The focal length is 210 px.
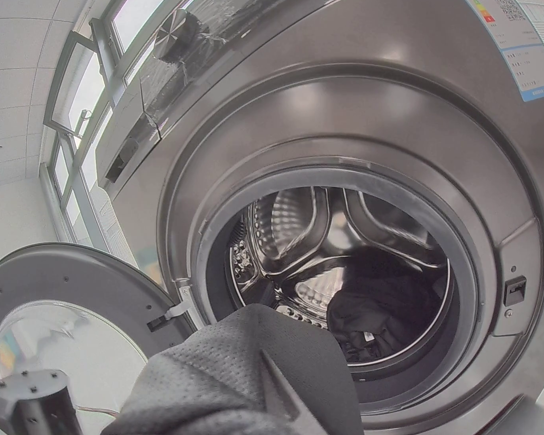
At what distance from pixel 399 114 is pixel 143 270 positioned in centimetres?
39.6

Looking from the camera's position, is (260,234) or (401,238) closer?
(401,238)

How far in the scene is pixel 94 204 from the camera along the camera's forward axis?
1792 millimetres

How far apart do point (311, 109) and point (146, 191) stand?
0.23 metres

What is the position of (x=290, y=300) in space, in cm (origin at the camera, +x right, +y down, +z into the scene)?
(5.5, 22.8, 54.7)

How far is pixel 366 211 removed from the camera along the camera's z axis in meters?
0.41

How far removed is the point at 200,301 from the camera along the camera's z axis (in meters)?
0.26

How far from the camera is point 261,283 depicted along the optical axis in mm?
525

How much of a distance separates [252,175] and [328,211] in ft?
0.95

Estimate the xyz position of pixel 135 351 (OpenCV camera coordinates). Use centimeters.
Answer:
(-18.7, 19.1, 21.2)

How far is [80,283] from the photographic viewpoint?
0.19m

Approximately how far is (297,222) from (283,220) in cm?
3.8

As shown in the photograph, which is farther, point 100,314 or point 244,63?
point 100,314

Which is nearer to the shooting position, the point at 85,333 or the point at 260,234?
the point at 85,333

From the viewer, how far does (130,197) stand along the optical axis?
0.878ft

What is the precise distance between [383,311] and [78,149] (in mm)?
2797

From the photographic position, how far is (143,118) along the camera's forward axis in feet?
0.66

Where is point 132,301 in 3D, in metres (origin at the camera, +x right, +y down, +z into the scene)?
(-0.187, 0.114, 0.224)

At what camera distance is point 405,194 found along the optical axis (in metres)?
0.14

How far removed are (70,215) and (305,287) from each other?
3713 millimetres

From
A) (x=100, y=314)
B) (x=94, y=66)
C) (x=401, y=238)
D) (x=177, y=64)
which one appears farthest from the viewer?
(x=94, y=66)

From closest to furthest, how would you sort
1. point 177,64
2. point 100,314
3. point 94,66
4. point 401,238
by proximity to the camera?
point 177,64
point 100,314
point 401,238
point 94,66

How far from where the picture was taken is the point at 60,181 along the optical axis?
217.9 centimetres
